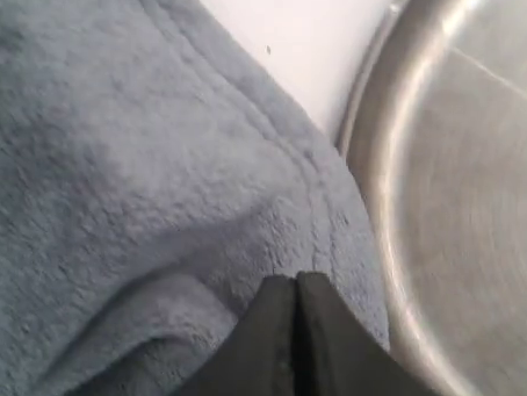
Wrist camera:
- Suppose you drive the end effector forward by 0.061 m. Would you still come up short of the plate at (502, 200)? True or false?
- true
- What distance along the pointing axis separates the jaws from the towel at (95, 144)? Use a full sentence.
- Ignoring sideways offset, the towel at (95, 144) is ahead of the fingertips along the gripper's pointing direction by 3.2 cm.
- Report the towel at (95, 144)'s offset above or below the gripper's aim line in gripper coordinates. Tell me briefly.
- Go 3.3 cm up.
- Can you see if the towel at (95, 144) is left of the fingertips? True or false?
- true
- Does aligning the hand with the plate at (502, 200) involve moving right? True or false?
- true
